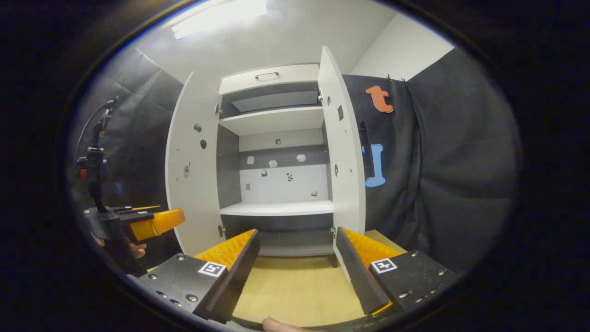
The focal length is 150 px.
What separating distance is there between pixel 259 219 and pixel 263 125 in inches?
23.69

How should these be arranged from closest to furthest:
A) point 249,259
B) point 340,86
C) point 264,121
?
point 249,259 → point 340,86 → point 264,121

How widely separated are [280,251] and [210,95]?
82.2cm

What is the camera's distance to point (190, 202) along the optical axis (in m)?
0.367

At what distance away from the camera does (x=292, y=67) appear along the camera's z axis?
54.8 cm

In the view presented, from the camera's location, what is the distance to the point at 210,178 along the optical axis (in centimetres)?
50.4

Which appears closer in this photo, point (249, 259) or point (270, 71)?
point (249, 259)

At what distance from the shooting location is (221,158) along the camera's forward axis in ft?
1.974

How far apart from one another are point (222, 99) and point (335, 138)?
562 mm

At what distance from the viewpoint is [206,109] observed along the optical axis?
1.496 ft

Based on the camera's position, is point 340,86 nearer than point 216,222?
Yes

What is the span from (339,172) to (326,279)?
1.660ft

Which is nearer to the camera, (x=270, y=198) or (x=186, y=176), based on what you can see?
(x=186, y=176)

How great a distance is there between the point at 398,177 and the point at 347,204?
734 millimetres

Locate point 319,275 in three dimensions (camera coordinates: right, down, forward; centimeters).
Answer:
(10.1, 51.9, 48.0)

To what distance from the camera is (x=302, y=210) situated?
0.538 m

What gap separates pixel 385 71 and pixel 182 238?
1.989 meters

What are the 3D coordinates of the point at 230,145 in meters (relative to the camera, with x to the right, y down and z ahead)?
(-0.338, -0.141, 0.697)

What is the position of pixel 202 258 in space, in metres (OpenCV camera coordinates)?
(-0.072, 0.077, 0.076)

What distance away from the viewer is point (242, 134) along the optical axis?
787mm

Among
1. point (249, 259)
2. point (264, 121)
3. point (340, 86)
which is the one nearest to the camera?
point (249, 259)

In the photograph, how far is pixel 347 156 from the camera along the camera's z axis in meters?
0.319

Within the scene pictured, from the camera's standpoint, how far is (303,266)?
0.561 meters
